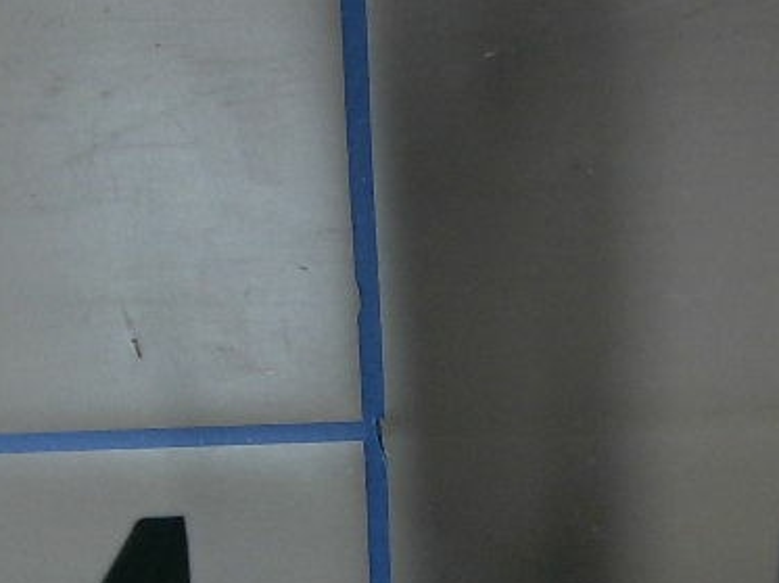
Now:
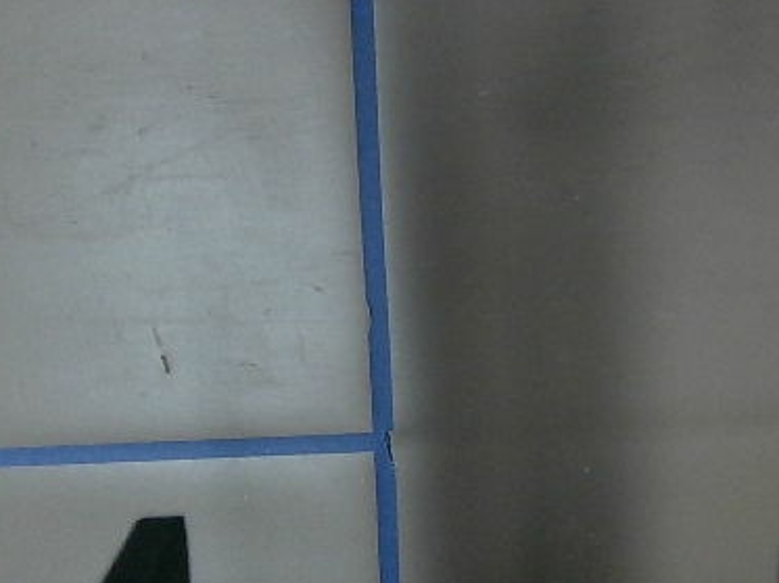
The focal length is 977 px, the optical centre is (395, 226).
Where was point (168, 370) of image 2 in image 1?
[139, 355]
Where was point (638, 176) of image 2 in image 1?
[656, 148]
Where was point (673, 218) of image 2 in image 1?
[694, 194]
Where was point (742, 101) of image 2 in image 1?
[775, 65]
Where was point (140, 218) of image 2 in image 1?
[106, 190]
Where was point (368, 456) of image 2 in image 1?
[357, 445]
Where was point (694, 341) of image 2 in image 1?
[712, 327]
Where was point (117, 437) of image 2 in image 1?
[86, 425]
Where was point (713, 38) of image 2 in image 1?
out of view
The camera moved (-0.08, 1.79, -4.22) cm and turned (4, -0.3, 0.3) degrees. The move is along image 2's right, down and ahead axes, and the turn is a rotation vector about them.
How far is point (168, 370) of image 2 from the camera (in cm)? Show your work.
Same point in image 1: (139, 355)
Lens distortion: small
With the camera's turn undone = (139, 355) rotated by (-4, 0.3, -0.3) degrees = (142, 426)
Disparity in y = 426 − 370 = 56 px
Pixels from centre = 426 − 226 = 200 px
Depth = (focal length × move down − pixels from centre × move ahead) ÷ disparity = (977 × 1.79 − 200 × (-4.22)) ÷ 56 = (1748.83 − (-844)) ÷ 56 = 2592.83 ÷ 56 = 46.3 cm
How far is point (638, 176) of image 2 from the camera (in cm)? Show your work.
Same point in image 1: (656, 148)
Lens distortion: small
With the camera's turn undone = (656, 148) rotated by (-4, 0.3, -0.3) degrees = (660, 215)
Disparity in y = 215 − 176 = 39 px
Pixels from centre = 215 − 226 = -11 px
Depth = (focal length × move down − pixels from centre × move ahead) ÷ disparity = (977 × 1.79 − (-11) × (-4.22)) ÷ 39 = (1748.83 − 46.42) ÷ 39 = 1702.41 ÷ 39 = 43.7 cm
